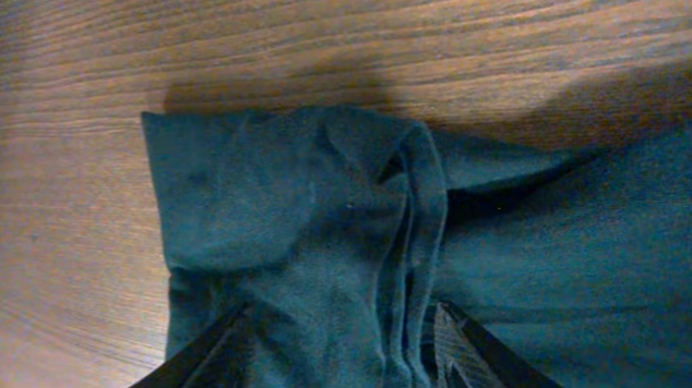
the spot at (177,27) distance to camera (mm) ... 155
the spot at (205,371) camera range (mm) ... 64
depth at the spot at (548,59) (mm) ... 104
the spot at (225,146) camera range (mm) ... 154
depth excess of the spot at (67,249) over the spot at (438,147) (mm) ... 123
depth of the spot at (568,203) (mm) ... 106
